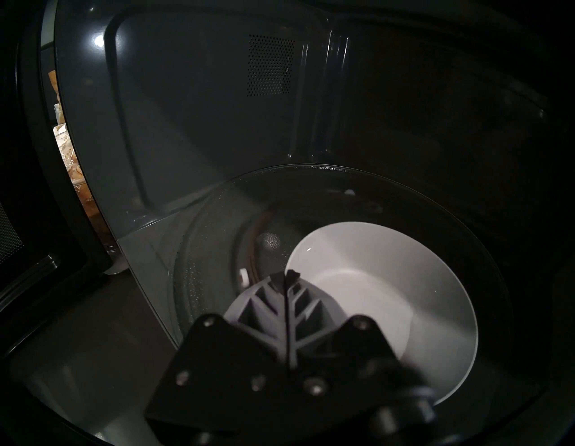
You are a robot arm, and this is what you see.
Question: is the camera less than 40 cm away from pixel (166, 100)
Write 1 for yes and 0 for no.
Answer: 1

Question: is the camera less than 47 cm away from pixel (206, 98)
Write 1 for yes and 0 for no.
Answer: 1

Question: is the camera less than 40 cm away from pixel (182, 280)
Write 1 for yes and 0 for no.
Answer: 1

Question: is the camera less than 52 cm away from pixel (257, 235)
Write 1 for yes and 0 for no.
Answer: 1

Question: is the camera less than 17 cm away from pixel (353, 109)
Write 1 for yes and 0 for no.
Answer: 0

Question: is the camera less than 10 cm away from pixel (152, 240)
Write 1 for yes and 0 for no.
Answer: 0

